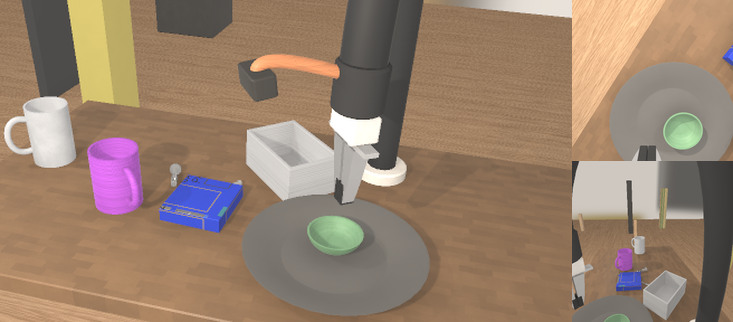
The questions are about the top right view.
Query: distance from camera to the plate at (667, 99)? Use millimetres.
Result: It's 283 millimetres away.
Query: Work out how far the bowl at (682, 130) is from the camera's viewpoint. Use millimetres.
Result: It's roughly 289 millimetres from the lens.
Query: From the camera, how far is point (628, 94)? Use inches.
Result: 10.6 inches or so.
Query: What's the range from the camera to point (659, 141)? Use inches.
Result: Point (659, 141) sits about 11.7 inches away.
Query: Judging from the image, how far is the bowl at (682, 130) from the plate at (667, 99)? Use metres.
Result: Best guess: 0.078 metres.
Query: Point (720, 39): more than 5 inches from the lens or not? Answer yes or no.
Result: Yes
